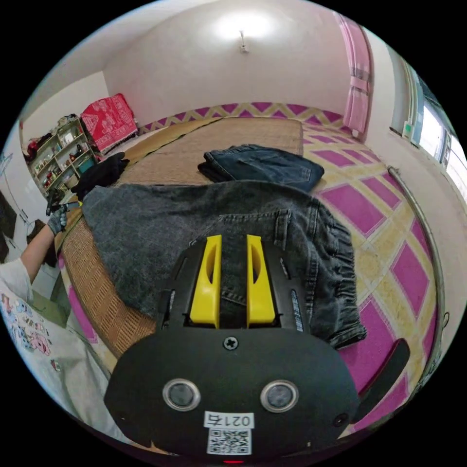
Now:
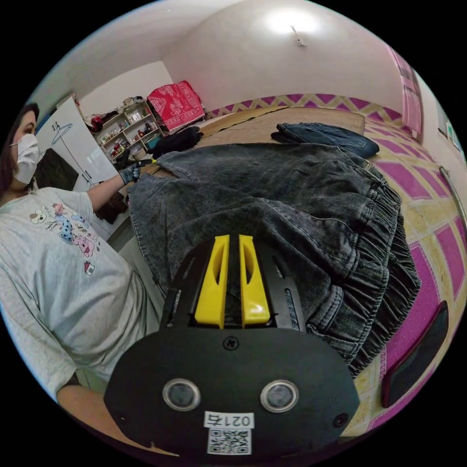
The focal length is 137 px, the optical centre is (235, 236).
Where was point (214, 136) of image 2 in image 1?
[139, 165]
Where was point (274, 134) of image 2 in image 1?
[201, 166]
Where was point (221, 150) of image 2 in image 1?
[141, 193]
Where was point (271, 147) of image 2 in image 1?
[196, 192]
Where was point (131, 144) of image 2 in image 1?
[63, 170]
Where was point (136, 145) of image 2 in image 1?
[68, 171]
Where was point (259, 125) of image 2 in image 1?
[189, 147]
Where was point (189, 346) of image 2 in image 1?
on the gripper
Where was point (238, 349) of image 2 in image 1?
on the gripper
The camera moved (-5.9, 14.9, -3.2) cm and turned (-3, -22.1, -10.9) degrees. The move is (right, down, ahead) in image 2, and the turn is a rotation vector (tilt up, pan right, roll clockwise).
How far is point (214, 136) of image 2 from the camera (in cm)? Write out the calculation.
Match in image 1: (139, 165)
Lens distortion: too large to triangulate
Estimated depth ~ 78.3 cm
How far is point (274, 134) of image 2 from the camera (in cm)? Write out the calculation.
Match in image 1: (201, 166)
Lens distortion: too large to triangulate
Estimated depth ~ 46.5 cm
